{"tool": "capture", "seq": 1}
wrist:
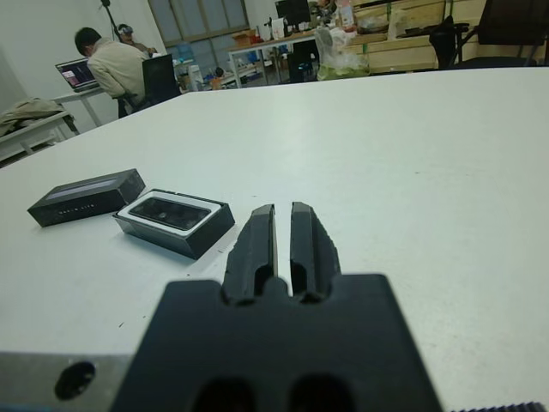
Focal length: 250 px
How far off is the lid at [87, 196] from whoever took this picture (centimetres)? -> 27.5 cm
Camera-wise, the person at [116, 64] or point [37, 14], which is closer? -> the person at [116, 64]
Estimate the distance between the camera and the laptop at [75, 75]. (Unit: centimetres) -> 238.6 cm
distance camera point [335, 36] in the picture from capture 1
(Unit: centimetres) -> 210.6 cm
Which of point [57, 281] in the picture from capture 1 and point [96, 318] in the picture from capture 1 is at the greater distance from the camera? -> point [57, 281] in the picture from capture 1
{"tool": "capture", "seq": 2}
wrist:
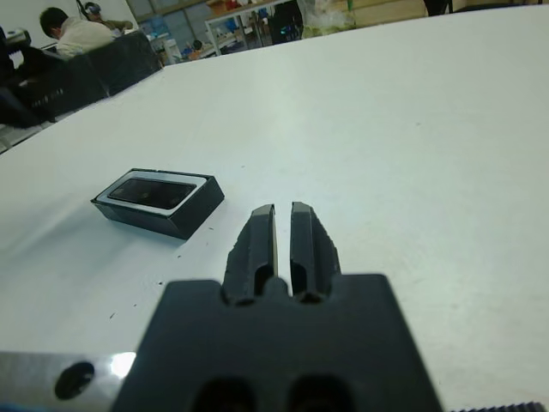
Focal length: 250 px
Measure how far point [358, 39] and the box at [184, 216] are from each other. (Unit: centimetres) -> 48.3 cm
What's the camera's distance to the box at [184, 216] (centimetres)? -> 17.7 cm
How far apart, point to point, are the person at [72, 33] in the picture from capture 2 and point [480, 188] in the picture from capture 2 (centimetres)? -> 244.0 cm
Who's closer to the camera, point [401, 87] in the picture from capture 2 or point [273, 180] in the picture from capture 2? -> point [273, 180] in the picture from capture 2
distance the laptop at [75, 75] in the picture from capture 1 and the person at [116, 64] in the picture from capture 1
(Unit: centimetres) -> 95.5 cm
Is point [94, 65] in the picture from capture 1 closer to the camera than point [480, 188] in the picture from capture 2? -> no
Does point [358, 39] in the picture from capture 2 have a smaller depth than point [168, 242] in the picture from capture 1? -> no
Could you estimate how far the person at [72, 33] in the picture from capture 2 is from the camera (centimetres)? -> 162.4 cm
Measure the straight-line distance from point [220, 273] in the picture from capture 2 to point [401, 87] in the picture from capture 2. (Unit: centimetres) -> 26.5 cm
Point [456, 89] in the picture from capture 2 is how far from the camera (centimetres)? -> 23.7 cm
